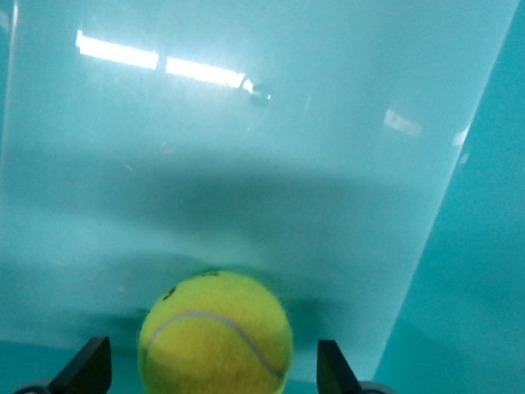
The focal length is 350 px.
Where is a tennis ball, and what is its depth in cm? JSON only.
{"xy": [216, 350], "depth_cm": 14.5}
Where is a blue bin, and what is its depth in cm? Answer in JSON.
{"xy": [220, 137], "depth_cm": 17.0}
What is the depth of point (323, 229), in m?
0.188
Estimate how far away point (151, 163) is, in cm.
16.9
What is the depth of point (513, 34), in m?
0.171
